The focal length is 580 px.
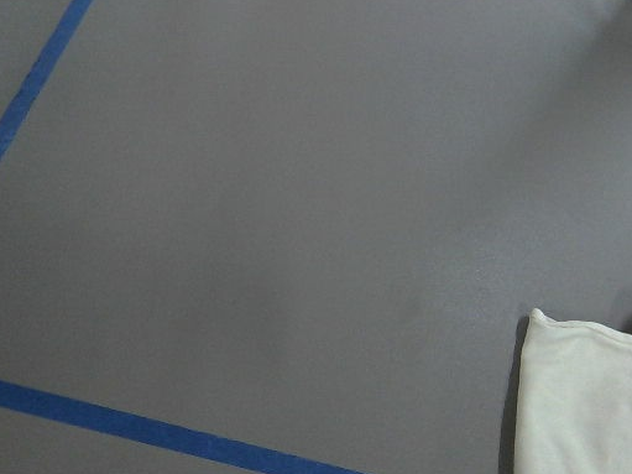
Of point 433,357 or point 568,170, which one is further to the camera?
point 568,170

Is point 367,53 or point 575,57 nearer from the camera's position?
point 367,53

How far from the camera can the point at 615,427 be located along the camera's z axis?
29.3cm

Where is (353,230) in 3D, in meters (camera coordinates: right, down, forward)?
(0.020, -0.003, 0.306)

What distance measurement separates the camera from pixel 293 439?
25.8 cm

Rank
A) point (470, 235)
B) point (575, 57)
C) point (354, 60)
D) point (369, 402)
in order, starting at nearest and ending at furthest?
point (369, 402), point (470, 235), point (354, 60), point (575, 57)

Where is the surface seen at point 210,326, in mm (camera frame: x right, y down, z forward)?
(-49, 41, 270)

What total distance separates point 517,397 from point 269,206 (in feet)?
0.522

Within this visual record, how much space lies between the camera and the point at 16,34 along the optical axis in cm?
31.0

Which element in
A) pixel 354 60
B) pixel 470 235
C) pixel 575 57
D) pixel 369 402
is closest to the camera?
pixel 369 402

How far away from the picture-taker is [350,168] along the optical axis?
32.1 cm

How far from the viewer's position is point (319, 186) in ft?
1.024

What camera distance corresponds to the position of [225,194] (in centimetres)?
29.8

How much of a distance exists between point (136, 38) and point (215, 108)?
6.2 centimetres

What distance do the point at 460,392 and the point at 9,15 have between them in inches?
12.24

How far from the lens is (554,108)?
1.223ft

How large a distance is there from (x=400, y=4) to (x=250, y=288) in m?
0.224

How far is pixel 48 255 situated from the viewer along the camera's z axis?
26.7 centimetres

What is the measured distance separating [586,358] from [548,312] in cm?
3.0

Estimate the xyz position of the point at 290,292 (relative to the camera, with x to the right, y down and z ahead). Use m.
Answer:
(-0.013, 0.027, 0.284)

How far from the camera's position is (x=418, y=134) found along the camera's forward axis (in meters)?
0.341

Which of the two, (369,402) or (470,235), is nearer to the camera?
(369,402)

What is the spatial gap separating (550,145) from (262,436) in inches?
9.75
